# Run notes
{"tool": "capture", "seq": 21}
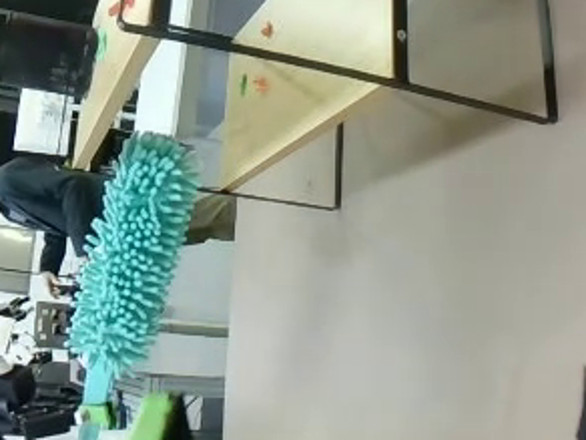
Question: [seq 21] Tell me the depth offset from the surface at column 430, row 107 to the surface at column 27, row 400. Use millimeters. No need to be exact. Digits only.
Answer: 158

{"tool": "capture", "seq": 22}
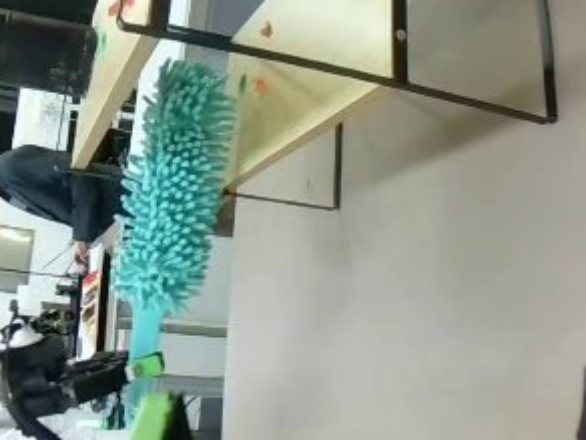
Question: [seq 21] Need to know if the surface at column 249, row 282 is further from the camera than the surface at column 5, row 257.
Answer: No.

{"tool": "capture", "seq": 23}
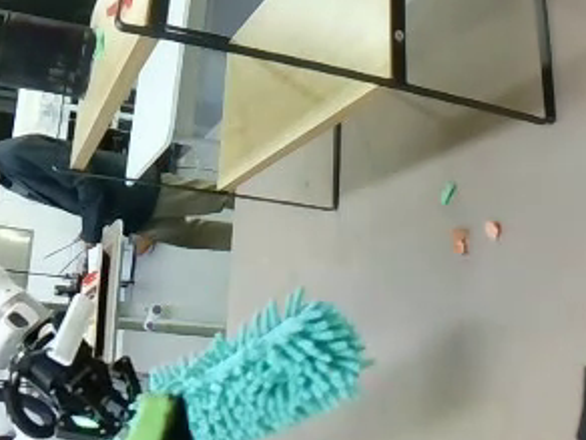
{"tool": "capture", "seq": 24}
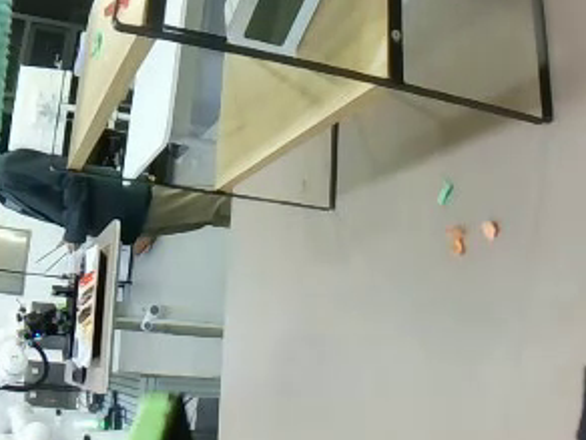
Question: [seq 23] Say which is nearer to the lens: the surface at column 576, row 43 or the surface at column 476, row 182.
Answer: surface at column 576, row 43

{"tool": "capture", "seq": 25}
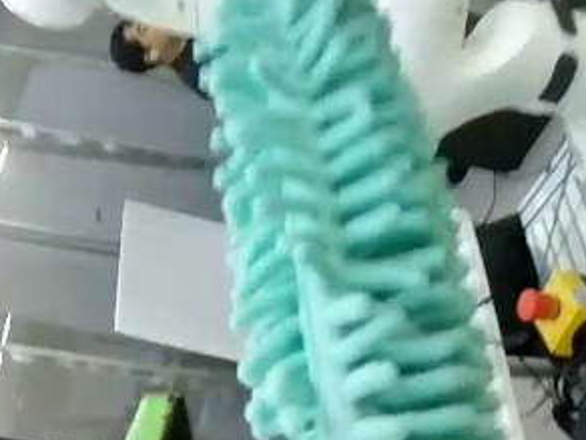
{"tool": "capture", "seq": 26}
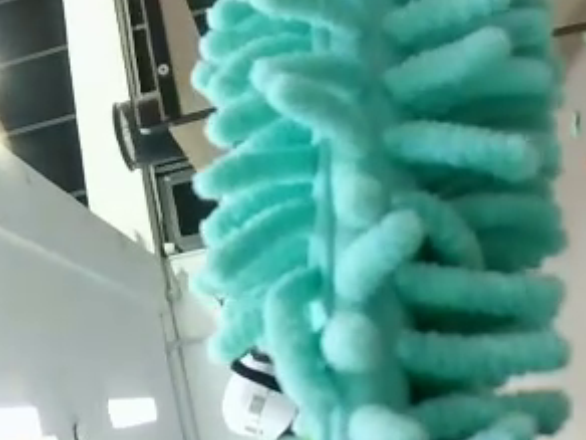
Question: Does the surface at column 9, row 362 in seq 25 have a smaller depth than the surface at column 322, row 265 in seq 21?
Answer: No.

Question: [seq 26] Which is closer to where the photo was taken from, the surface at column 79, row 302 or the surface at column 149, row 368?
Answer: surface at column 79, row 302

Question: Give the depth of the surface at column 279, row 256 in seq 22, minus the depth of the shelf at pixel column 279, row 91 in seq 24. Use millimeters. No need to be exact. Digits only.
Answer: 348

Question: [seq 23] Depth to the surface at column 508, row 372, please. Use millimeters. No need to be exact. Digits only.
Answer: 573

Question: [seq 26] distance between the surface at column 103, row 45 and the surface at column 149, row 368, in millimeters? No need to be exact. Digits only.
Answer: 2401

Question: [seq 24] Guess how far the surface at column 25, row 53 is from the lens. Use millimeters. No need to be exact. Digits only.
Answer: 4703

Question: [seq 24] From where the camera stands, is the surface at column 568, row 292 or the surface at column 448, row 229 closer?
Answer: surface at column 568, row 292

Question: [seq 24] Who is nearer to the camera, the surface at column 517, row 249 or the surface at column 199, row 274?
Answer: surface at column 517, row 249

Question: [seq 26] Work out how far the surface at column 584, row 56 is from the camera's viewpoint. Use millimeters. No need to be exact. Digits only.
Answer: 557

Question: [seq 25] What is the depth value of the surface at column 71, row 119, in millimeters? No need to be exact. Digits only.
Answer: 3880

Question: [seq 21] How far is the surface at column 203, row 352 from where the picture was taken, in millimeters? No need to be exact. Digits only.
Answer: 3612

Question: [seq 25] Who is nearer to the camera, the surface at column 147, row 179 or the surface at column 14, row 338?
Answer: surface at column 14, row 338

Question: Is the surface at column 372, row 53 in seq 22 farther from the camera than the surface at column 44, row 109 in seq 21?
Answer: No.

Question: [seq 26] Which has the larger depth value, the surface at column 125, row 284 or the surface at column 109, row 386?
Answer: surface at column 125, row 284

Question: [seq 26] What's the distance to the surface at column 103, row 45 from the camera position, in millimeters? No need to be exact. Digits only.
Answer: 5246

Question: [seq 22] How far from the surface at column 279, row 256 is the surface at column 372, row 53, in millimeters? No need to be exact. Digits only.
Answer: 577

